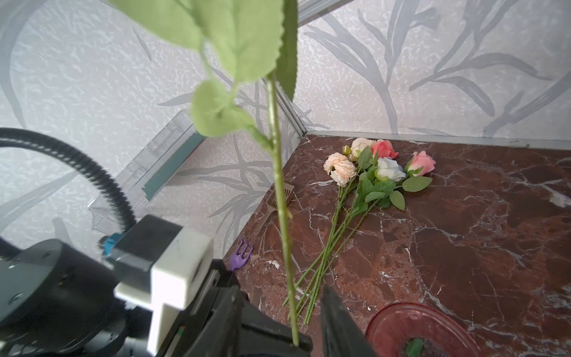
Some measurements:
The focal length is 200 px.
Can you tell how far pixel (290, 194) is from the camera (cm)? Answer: About 70.1 cm
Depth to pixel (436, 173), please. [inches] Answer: About 18.7 in
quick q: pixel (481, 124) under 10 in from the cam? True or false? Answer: False
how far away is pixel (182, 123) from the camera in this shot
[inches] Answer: About 24.4 in
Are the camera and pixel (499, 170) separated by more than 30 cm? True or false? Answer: True
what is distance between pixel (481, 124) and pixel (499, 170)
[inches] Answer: About 4.5 in
